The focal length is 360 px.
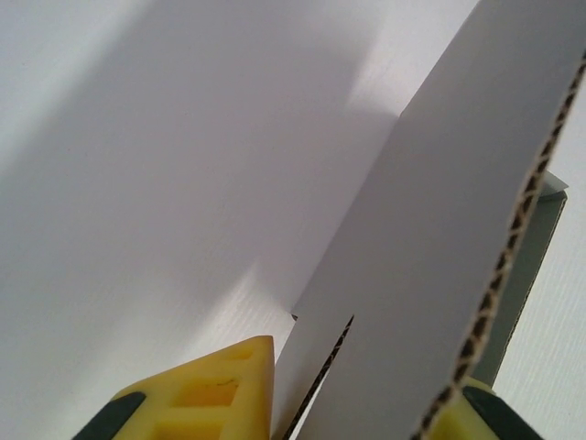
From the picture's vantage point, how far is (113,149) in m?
0.205

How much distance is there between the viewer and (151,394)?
0.064 metres

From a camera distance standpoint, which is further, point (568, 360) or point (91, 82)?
point (568, 360)

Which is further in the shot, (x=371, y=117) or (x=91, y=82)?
(x=371, y=117)

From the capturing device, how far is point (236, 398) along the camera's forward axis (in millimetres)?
63

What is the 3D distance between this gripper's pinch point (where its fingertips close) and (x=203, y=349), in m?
0.122

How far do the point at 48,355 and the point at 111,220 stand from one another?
0.075 m

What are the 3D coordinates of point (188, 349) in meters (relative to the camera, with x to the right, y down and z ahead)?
(-0.056, 0.071, 0.197)

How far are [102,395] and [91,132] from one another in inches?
5.62

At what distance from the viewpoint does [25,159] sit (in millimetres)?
193

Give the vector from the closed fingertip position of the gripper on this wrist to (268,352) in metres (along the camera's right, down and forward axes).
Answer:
(-0.007, -0.004, -0.011)

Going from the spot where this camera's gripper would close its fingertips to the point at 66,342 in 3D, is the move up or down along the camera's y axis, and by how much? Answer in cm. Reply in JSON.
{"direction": "down", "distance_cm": 2.9}

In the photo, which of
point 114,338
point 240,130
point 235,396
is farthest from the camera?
point 240,130

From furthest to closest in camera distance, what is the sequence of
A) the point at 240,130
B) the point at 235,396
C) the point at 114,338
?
1. the point at 240,130
2. the point at 114,338
3. the point at 235,396

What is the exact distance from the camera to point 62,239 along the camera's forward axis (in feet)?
0.627

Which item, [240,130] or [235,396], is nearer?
[235,396]

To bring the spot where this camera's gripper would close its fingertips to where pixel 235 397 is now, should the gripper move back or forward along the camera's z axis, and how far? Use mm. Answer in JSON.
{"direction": "back", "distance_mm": 30}

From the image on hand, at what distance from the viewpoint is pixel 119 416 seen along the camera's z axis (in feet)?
0.191

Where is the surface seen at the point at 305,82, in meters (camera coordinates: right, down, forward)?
(0.010, -0.092, 0.240)

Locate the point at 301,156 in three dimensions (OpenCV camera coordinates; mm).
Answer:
(7, -41, 230)

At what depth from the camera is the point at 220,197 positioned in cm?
21.4

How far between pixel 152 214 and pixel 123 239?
21mm

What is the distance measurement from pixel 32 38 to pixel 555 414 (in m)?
0.406

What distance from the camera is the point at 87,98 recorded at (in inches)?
8.10

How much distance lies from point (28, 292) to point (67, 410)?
0.205 ft

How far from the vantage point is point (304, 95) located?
0.780ft

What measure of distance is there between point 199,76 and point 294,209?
10.2 centimetres
